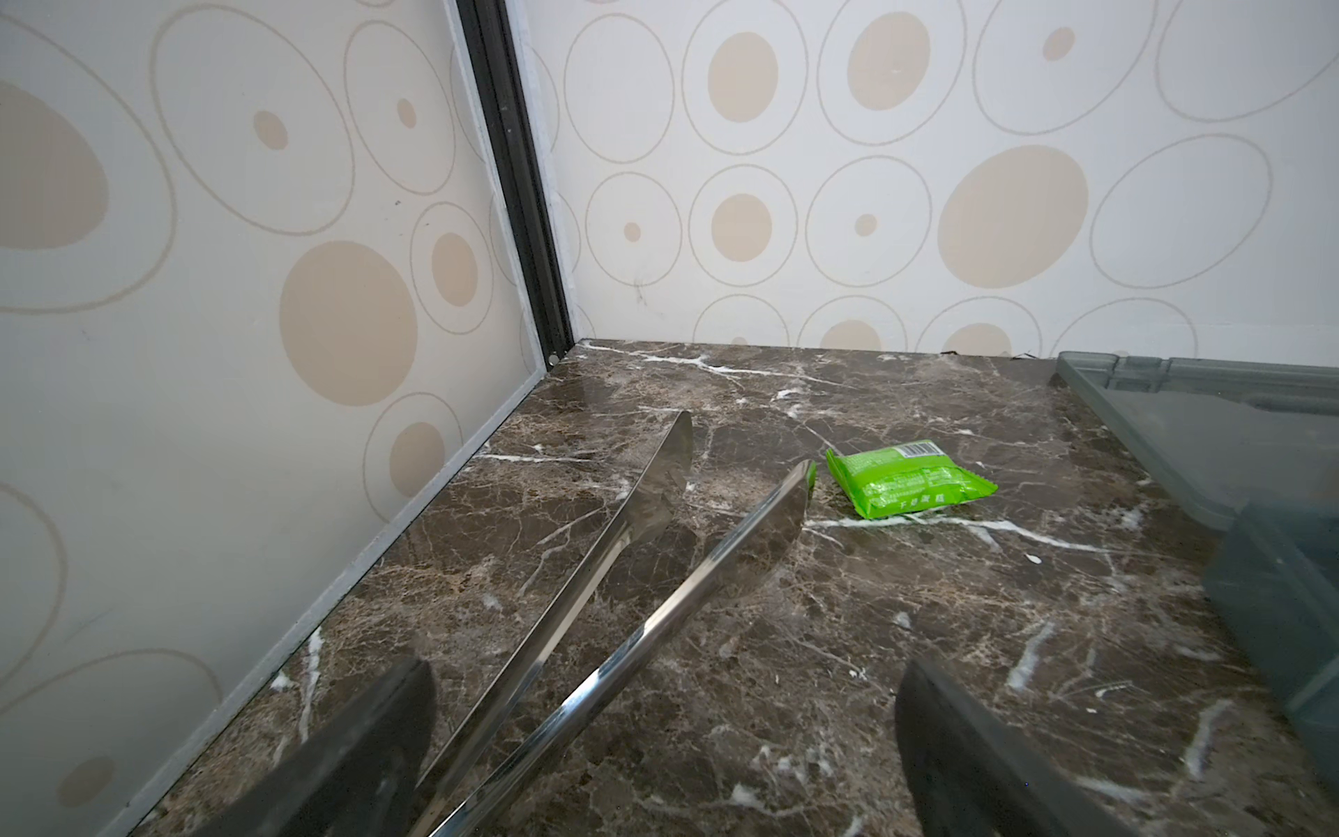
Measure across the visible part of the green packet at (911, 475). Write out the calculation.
Actual size: about 4.0 cm
Opposite edges: (908, 443), (916, 511)
Size in the image = sqrt((916 - 908)^2 + (511 - 443)^2) = 68 px
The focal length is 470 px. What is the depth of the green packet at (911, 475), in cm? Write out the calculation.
Depth = focal length * actual size / size in the image = 470 * 4.0 / 68 = 27.6 cm
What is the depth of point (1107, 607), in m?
0.219
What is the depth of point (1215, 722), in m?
0.179
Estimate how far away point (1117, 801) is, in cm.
16.3
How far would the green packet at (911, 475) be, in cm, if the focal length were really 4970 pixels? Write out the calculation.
Depth = focal length * actual size / size in the image = 4970 * 4.0 / 68 = 292.4 cm
